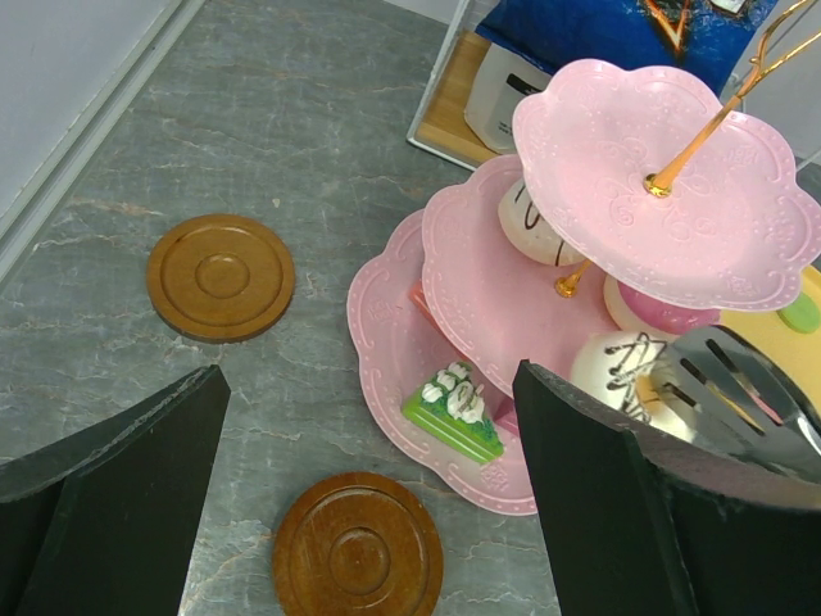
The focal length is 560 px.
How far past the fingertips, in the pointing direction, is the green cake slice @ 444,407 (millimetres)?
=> 107 millimetres from the fingertips.
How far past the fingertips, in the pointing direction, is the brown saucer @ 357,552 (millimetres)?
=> 24 millimetres from the fingertips.
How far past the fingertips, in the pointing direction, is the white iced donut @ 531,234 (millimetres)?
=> 183 millimetres from the fingertips.
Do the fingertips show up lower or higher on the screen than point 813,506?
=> The fingertips are higher in the image.
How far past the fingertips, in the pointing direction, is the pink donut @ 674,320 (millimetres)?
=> 121 millimetres from the fingertips.
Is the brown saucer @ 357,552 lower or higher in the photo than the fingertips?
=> The brown saucer @ 357,552 is lower in the photo.
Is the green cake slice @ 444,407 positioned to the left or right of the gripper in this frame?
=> Right, no doubt.
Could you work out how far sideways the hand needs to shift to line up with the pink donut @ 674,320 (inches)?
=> About 7.0 inches right.
